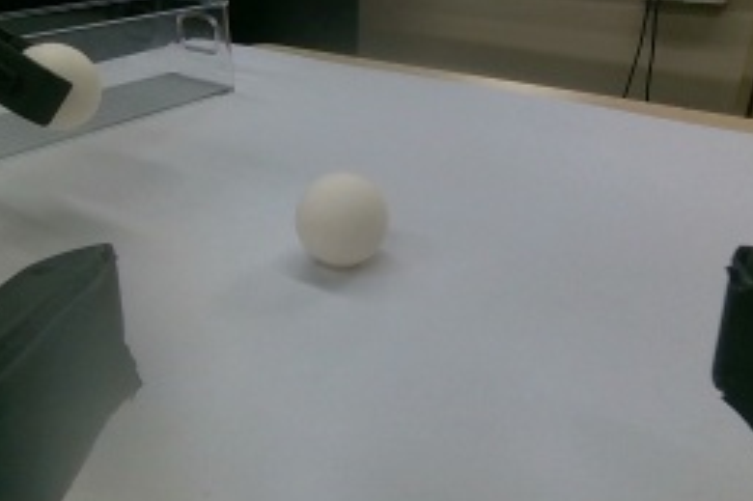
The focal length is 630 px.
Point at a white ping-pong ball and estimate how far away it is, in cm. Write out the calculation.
Pixel: (343, 207)
Endpoints: (296, 221), (386, 221)
Size in pixels = 386 − 296 = 90 px
True size ≈ 3.7 cm
Depth = focal length × true size ÷ size in pixels = 630 × 3.7 ÷ 90 = 25.9 cm
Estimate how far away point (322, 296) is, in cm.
25.4
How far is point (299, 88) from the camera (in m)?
0.520
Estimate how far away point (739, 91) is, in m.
1.382
